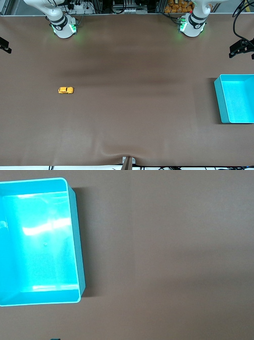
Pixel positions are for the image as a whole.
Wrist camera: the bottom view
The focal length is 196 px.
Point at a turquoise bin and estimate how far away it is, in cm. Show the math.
Position in the image: (76, 246)
Edge pixels: (22, 181), (35, 304)
Apparent size = √((35 − 22)² + (304 − 181)²) = 124 px
Real size ≈ 32.4 cm
Distance = focal length × real size ÷ apparent size = 196 × 32.4 ÷ 124 = 51.2 cm
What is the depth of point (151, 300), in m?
0.64
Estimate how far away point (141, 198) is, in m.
0.57
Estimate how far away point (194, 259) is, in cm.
61.2
